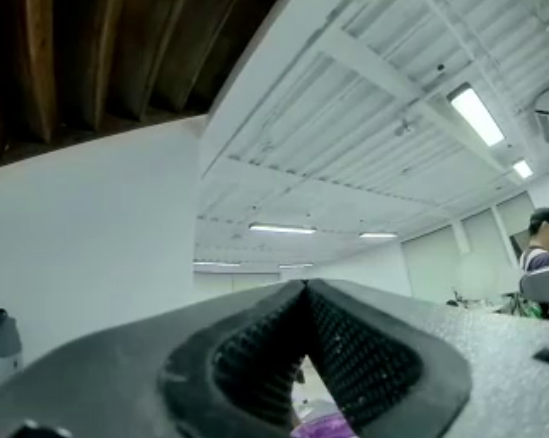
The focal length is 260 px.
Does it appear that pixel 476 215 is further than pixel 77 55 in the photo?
Yes

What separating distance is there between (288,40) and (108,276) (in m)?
1.600

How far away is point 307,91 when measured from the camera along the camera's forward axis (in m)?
1.766

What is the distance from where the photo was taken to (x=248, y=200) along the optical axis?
140.84 inches

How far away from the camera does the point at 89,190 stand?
1.304 meters

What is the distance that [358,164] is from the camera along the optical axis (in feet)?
9.528

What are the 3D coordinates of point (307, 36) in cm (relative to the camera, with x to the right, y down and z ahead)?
(15.8, -91.8, 107.8)

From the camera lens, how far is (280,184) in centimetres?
315.8

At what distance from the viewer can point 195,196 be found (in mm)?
1757

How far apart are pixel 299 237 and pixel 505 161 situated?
3.874 m

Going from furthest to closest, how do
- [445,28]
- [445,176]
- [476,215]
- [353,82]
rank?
[476,215], [445,176], [353,82], [445,28]

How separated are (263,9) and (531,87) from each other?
2.723 m

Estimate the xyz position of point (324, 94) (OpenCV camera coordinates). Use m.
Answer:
(0.387, -0.960, 1.807)

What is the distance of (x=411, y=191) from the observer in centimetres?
380.7

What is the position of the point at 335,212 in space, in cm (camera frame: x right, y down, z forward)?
(99.1, -9.5, 419.4)

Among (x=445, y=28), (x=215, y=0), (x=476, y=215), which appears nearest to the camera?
(x=215, y=0)

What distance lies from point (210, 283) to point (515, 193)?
7055 millimetres

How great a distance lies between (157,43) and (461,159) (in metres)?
3.600

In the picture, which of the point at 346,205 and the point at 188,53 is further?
the point at 346,205

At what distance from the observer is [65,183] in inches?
47.96

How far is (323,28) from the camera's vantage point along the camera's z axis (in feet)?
3.384

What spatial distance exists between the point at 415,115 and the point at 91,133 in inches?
89.65

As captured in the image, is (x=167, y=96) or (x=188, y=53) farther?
(x=167, y=96)
